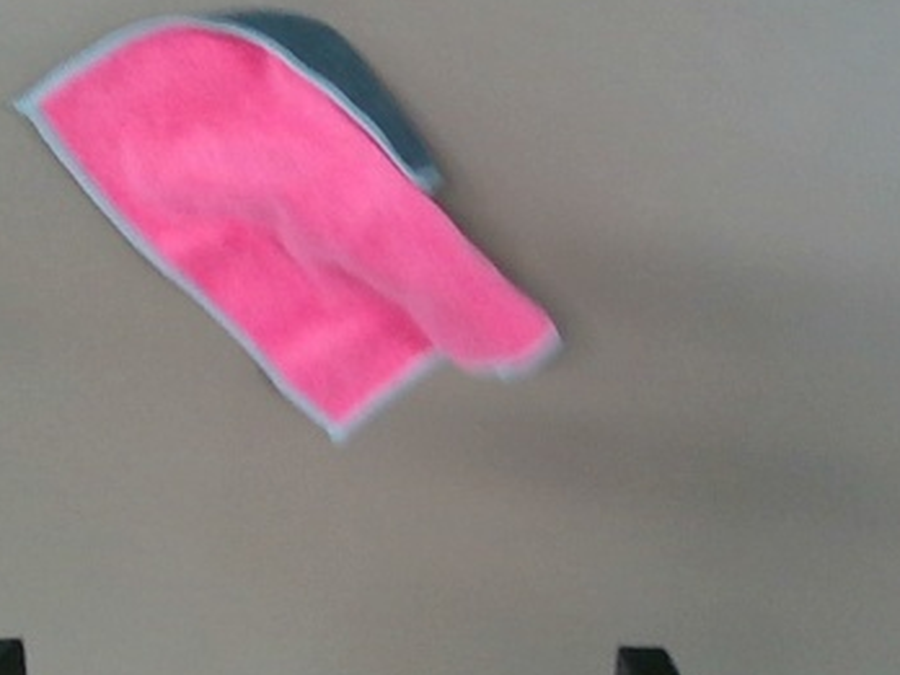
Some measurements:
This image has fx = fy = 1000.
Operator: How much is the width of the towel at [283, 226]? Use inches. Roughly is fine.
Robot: Maybe 6 in.
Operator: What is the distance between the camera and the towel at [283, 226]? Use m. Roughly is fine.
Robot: Estimated at 0.49 m.
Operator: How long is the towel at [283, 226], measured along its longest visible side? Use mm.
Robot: That's around 222 mm.
